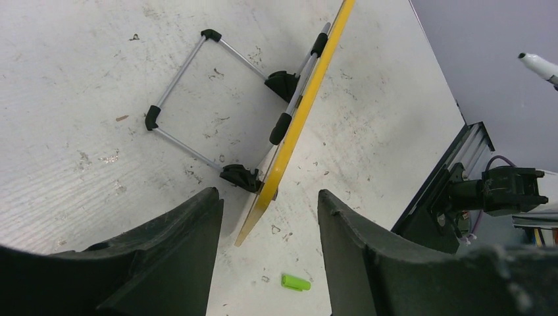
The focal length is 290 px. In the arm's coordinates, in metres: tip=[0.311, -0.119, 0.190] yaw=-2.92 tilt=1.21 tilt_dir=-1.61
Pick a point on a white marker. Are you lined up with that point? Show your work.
White marker: pixel (535, 62)
Going straight down, the gripper lands at: (174, 211)
Offset right in the picture ≈ 0.144 m
Offset up in the picture ≈ 0.085 m
Picture right, in the arm's axes = (cos(yaw), sin(yaw)) = (cos(-2.92), sin(-2.92)) = (-0.976, -0.220)
Picture up, in the arm's axes = (-sin(yaw), cos(yaw)) = (0.220, -0.976)
Move = offset right · picture right + offset up · picture up = 0.144 · (-0.976, -0.220) + 0.085 · (0.220, -0.976) = (-0.122, -0.115) m
New position = tip + move = (0.311, -0.119) + (-0.122, -0.115) = (0.189, -0.234) m
Distance to move = √((-0.122)² + (-0.115)²) = 0.168 m
Lined up (within 0.02 m)? 0.168 ≥ 0.02, so no
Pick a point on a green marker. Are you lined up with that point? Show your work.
Green marker: pixel (291, 282)
Going straight down, the gripper lands at: (174, 211)
Offset right in the picture ≈ 0.146 m
Offset up in the picture ≈ -0.081 m
Picture right, in the arm's axes = (cos(yaw), sin(yaw)) = (cos(-2.92), sin(-2.92)) = (-0.976, -0.220)
Picture up, in the arm's axes = (-sin(yaw), cos(yaw)) = (0.220, -0.976)
Move = offset right · picture right + offset up · picture up = 0.146 · (-0.976, -0.220) + (-0.081) · (0.220, -0.976) = (-0.160, 0.047) m
New position = tip + move = (0.311, -0.119) + (-0.160, 0.047) = (0.151, -0.072) m
Distance to move = √((-0.160)² + 0.047²) = 0.167 m
Lined up (within 0.02 m)? 0.167 ≥ 0.02, so no
